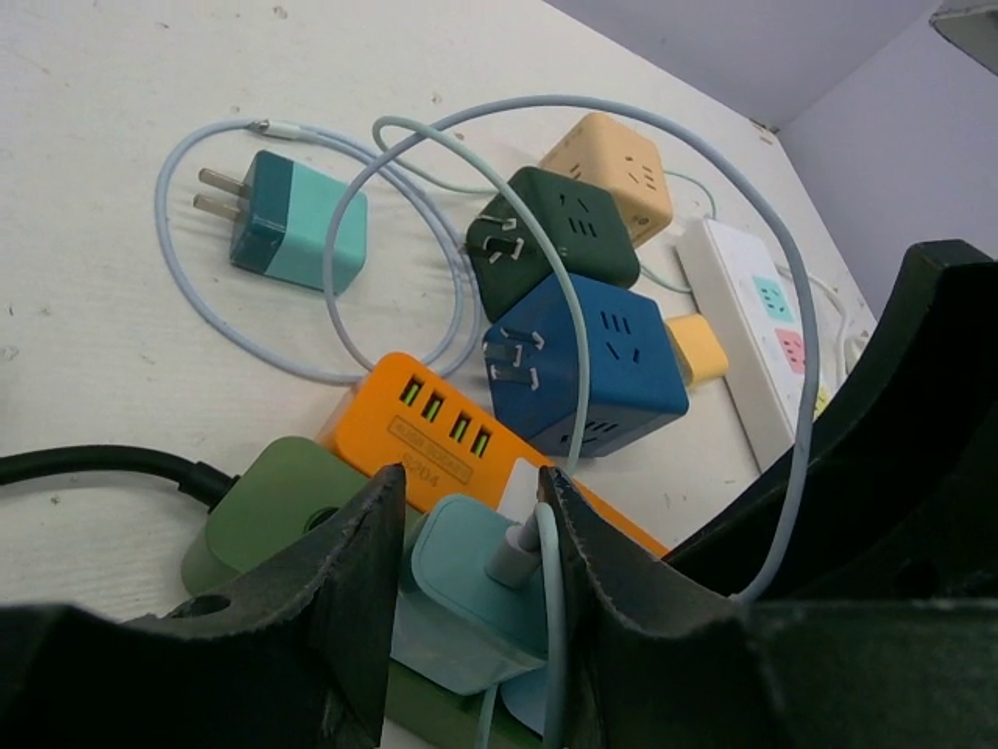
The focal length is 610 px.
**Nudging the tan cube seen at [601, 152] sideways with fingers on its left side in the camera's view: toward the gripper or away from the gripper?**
Away from the gripper

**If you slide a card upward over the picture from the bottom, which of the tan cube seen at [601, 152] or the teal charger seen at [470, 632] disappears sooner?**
The teal charger

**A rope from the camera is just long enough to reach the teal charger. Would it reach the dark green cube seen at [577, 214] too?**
No

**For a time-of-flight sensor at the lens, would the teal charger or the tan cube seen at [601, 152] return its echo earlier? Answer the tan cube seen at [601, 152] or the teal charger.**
The teal charger

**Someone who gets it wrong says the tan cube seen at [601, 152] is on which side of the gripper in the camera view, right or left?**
Left

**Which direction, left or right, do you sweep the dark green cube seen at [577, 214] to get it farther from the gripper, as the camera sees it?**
Right

